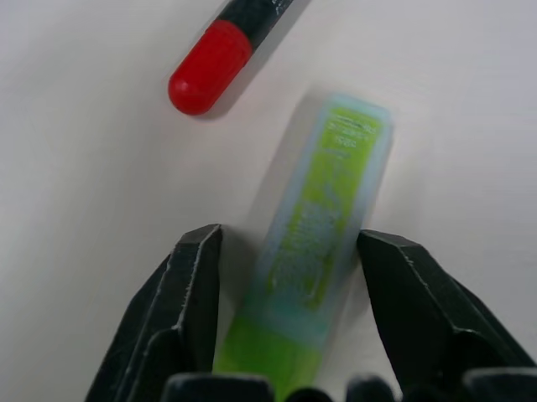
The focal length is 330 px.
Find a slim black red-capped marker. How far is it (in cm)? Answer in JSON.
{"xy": [228, 43], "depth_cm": 11.2}
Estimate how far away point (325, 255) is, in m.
0.097
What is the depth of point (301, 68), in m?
0.126
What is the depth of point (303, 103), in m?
0.122
